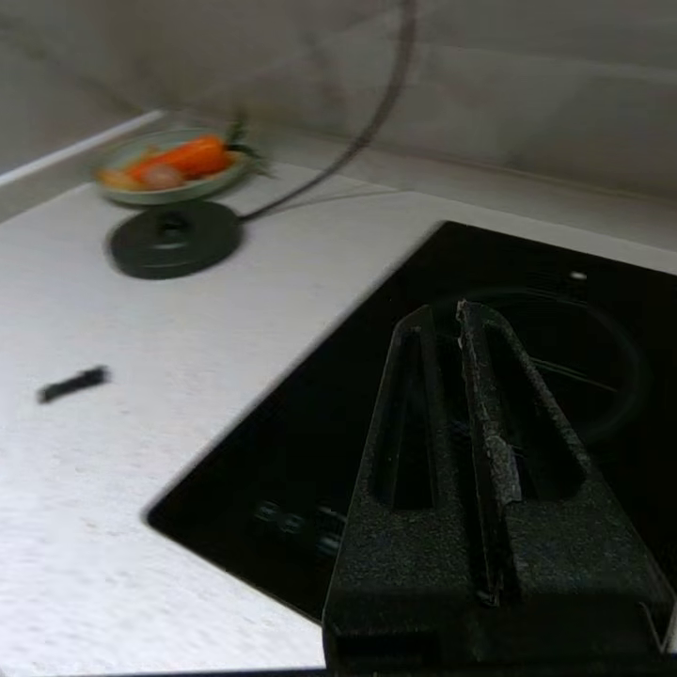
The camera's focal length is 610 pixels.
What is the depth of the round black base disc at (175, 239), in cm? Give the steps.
True size ≈ 12.8 cm
Edges: (110, 253), (239, 227)
Size in the image = √((239 − 110)² + (253 − 227)²) = 132 px
Depth = focal length × true size / size in the image = 610 × 12.8 / 132 = 59.2 cm
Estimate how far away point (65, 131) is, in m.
0.734
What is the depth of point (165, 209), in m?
0.663
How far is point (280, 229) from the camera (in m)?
0.649
